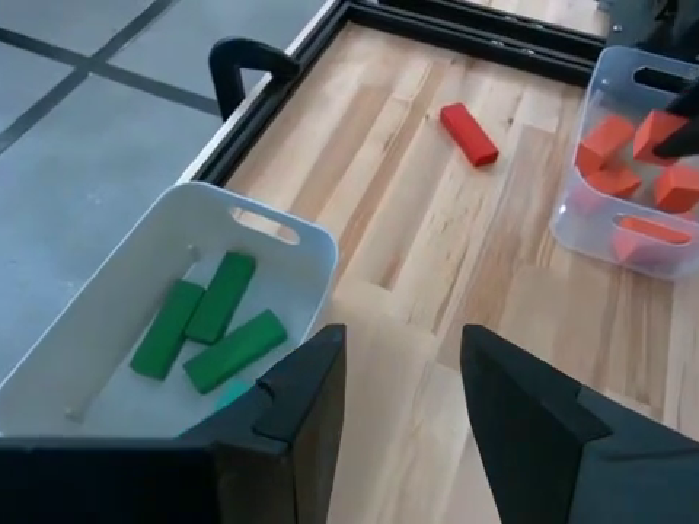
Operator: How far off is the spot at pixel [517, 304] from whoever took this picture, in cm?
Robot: 38.3 cm
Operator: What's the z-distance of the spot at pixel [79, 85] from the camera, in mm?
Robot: 1778 mm
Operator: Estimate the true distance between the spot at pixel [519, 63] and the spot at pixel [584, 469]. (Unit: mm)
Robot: 566 mm
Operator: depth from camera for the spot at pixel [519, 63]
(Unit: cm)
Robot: 53.6 cm
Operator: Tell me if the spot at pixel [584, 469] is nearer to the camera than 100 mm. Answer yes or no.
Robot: yes
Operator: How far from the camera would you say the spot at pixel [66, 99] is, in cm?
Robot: 173.6 cm
